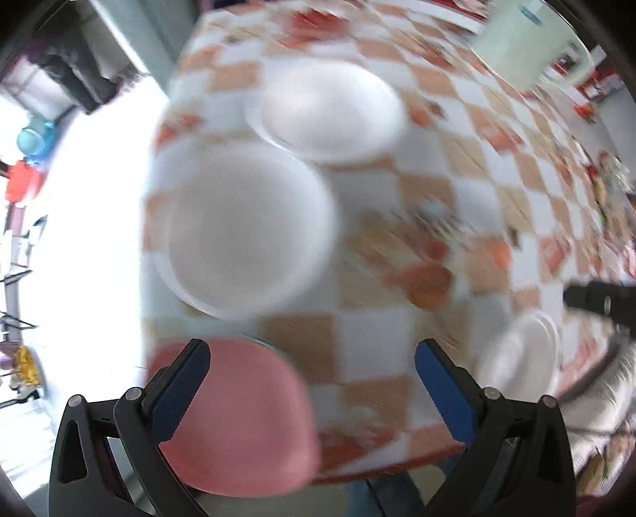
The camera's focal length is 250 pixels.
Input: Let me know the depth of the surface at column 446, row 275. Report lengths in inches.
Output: 7.6 inches or so.
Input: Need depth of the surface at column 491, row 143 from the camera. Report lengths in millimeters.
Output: Around 204 millimeters.
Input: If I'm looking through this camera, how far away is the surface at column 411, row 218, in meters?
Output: 0.198 meters.
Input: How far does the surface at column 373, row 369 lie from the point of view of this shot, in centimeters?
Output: Estimated at 18.8 centimeters.
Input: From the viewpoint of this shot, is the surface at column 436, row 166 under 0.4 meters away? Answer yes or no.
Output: Yes.
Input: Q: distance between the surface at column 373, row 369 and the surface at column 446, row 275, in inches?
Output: Roughly 4.0 inches in a straight line.
